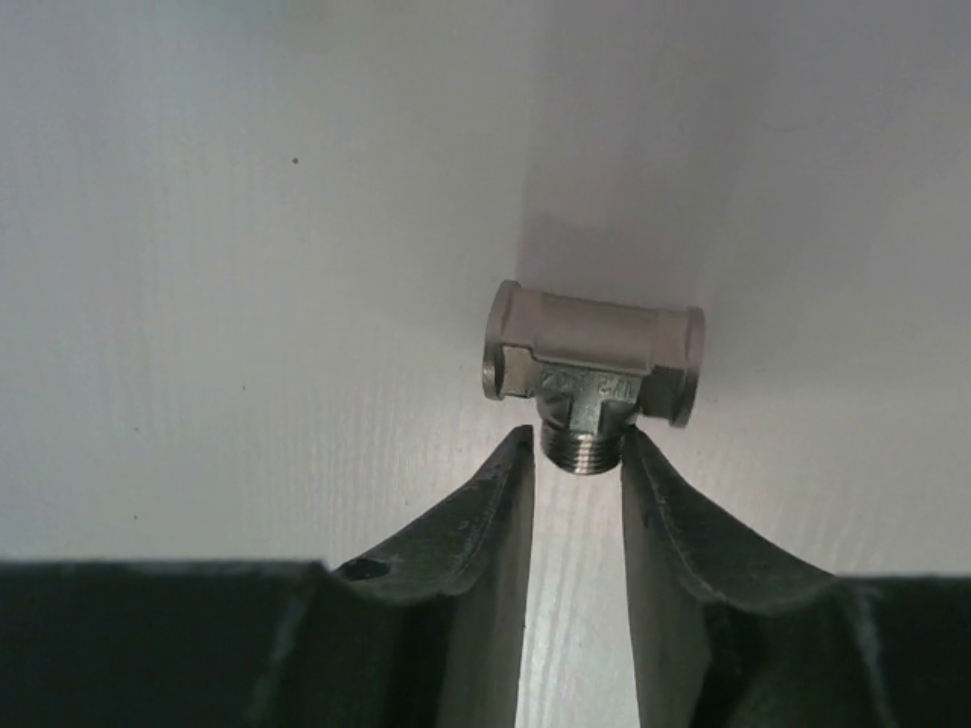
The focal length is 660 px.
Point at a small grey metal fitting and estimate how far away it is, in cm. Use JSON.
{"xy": [595, 357], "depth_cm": 13.0}
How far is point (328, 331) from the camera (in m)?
0.161
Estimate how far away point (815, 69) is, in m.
0.127
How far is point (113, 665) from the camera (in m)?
0.031
